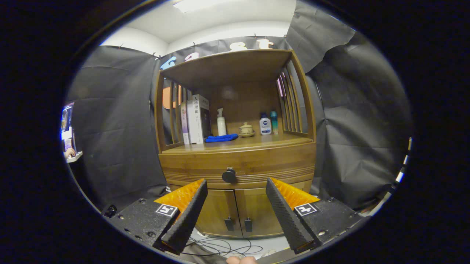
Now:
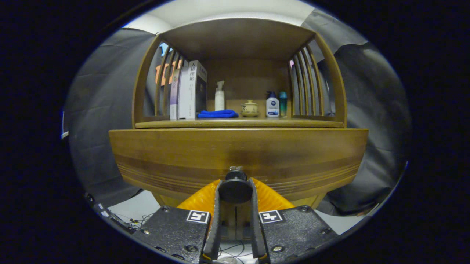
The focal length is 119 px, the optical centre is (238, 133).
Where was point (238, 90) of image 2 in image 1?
[235, 114]
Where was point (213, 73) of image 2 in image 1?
[213, 99]
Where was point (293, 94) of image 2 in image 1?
[282, 111]
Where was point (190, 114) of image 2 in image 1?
[199, 140]
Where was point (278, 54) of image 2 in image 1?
[265, 76]
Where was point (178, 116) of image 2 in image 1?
[190, 142]
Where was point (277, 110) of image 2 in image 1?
[268, 128]
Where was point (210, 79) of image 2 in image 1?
[211, 105]
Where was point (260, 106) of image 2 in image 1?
[254, 127]
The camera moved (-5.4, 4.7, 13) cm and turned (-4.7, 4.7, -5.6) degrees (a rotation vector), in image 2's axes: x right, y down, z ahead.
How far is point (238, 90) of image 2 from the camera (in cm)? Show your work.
Match in image 1: (235, 114)
Lens distortion: too large to triangulate
Depth by eye ≈ 52.8 cm
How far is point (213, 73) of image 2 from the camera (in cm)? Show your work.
Match in image 1: (213, 99)
Lens distortion: too large to triangulate
Depth by eye ≈ 51.1 cm
